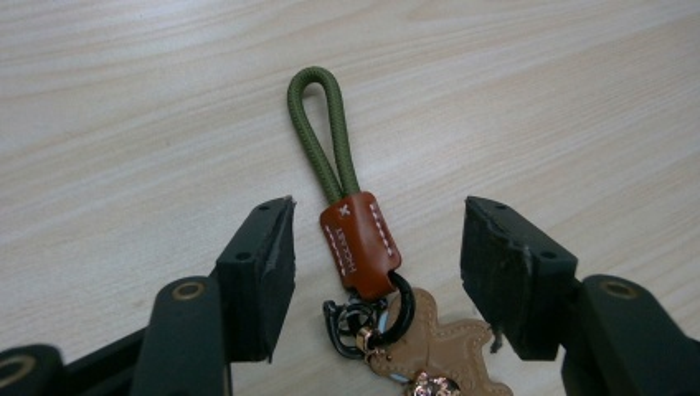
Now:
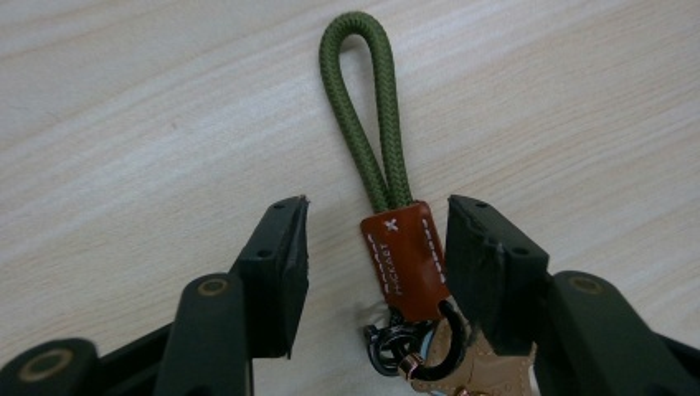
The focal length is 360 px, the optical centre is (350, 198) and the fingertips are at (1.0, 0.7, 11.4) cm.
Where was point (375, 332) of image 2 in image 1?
[333, 306]
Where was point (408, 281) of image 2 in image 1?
[360, 257]
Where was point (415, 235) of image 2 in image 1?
[364, 217]
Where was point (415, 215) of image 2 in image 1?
[363, 200]
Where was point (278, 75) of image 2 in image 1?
[252, 111]
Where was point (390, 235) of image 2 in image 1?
[343, 219]
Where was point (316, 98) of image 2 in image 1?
[283, 127]
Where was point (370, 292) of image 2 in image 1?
[331, 281]
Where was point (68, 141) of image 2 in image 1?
[74, 152]
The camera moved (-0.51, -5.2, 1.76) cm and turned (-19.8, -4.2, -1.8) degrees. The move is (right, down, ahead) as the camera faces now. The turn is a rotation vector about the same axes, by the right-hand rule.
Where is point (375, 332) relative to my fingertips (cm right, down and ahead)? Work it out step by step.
Same point in image 1: (333, 306)
Lens distortion: small
Without the rotation = (333, 306) rotated by (19.8, 4.2, 1.8) degrees = (358, 178)
Disparity in y = 178 - 332 = -154 px
Pixels from centre = 178 - 198 = -20 px
Depth = (focal length * move down - pixels from centre * move ahead) / disparity = (360 * (-5.2) - (-20) * 1.76) / (-154) = (-1872 - (-35.2)) / (-154) = -1836.8 / (-154) = 11.9 cm
Right of the camera = (x - centre x) * depth / focal length = (375 - 350) * 11.9 / 360 = 0.8 cm
Down from the camera = (y - centre y) * depth / focal length = (332 - 198) * 11.9 / 360 = 4.4 cm
Offset = (right, down, depth) - fingertips = (0.8, 4.4, 11.9) - (1.0, 0.7, 11.4) = (-0.2, 3.7, 0.5) cm
If I closed now, would that point be between the fingertips? no
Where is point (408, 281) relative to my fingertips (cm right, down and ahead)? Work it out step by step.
Same point in image 1: (360, 257)
Lens distortion: small
Without the rotation = (360, 257) rotated by (19.8, 4.2, 1.8) degrees = (387, 132)
Disparity in y = 132 - 281 = -149 px
Pixels from centre = 132 - 198 = -66 px
Depth = (focal length * move down - pixels from centre * move ahead) / disparity = (360 * (-5.2) - (-66) * 1.76) / (-149) = (-1872 - (-116.16)) / (-149) = -1755.84 / (-149) = 11.8 cm
Right of the camera = (x - centre x) * depth / focal length = (408 - 350) * 11.8 / 360 = 1.9 cm
Down from the camera = (y - centre y) * depth / focal length = (281 - 198) * 11.8 / 360 = 2.7 cm
Offset = (right, down, depth) - fingertips = (1.9, 2.7, 11.8) - (1.0, 0.7, 11.4) = (0.9, 2.0, 0.4) cm
If I closed now, would that point be between the fingertips? no
